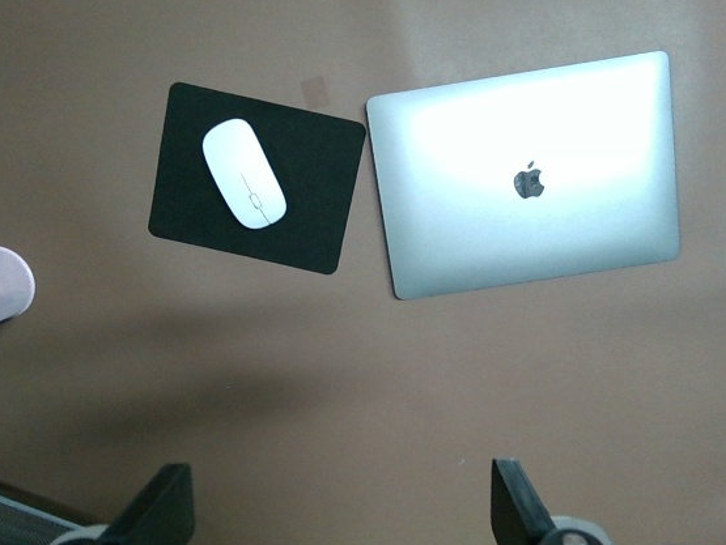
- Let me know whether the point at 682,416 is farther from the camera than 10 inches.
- Yes
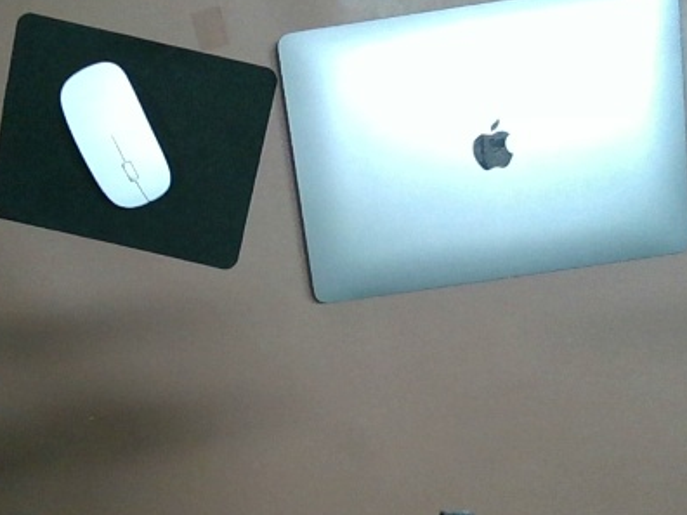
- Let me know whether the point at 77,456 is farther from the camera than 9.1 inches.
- Yes
